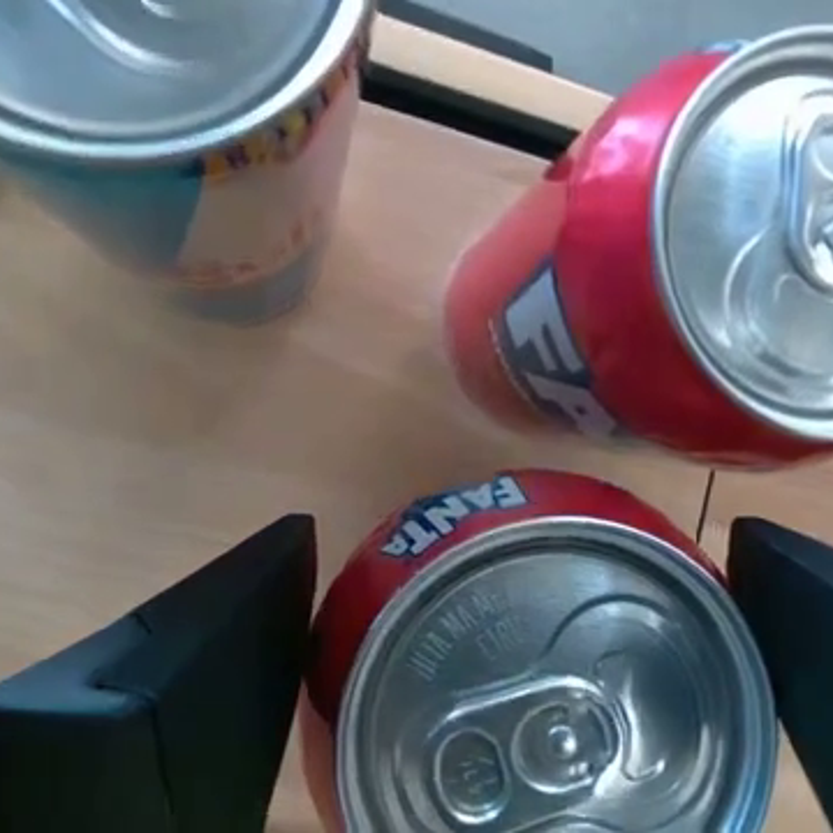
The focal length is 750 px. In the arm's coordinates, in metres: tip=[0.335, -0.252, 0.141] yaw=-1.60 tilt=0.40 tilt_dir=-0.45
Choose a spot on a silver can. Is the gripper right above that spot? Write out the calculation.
Silver can: pixel (160, 107)
Spot straight below the gripper: (543, 547)
Error right in the picture ≈ -0.045 m
Error up in the picture ≈ 0.049 m
Picture right, in the arm's axes = (cos(yaw), sin(yaw)) = (cos(-1.60), sin(-1.60)) = (-0.029, -1.000)
Picture up, in the arm's axes = (-sin(yaw), cos(yaw)) = (1.000, -0.029)
Move = error right × picture right + error up × picture up = -0.045 × (-0.029, -1.000) + 0.049 × (1.000, -0.029) = (0.050, 0.044) m
Goal = tip + move = (0.335, -0.252) + (0.050, 0.044) = (0.385, -0.208) m
Distance to move = √(0.050² + 0.044²) = 0.067 m
Lined up (within 0.02 m)? 0.067 ≥ 0.02, so no
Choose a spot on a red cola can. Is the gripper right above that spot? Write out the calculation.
Red cola can: pixel (540, 683)
Spot straight below the gripper: (543, 547)
Error right in the picture ≈ -0.005 m
Error up in the picture ≈ -0.013 m
Picture right, in the arm's axes = (cos(yaw), sin(yaw)) = (cos(-1.60), sin(-1.60)) = (-0.029, -1.000)
Picture up, in the arm's axes = (-sin(yaw), cos(yaw)) = (1.000, -0.029)
Move = error right × picture right + error up × picture up = -0.005 × (-0.029, -1.000) + (-0.013) × (1.000, -0.029) = (-0.013, 0.005) m
Goal = tip + move = (0.335, -0.252) + (-0.013, 0.005) = (0.322, -0.247) m
Distance to move = √((-0.013)² + 0.005²) = 0.014 m
Lined up (within 0.02 m)? 0.014 < 0.02, so yes
